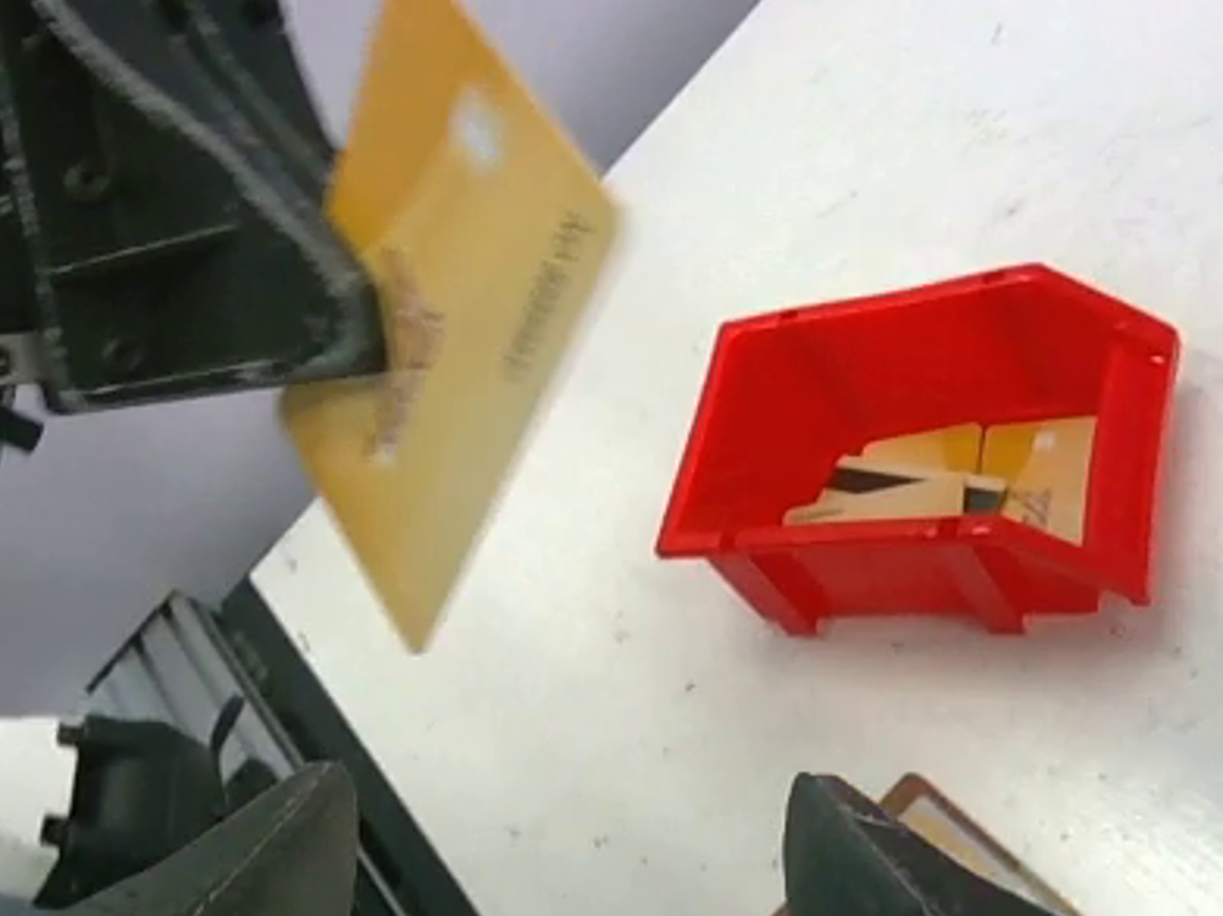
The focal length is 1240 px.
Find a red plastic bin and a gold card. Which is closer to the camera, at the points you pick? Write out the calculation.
Red plastic bin: pixel (1018, 342), depth ≈ 48.7 cm
Gold card: pixel (467, 207), depth ≈ 15.3 cm
Depths: 15.3 < 48.7
Answer: gold card
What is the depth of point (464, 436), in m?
0.17
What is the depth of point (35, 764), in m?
0.51
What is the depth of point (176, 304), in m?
0.21
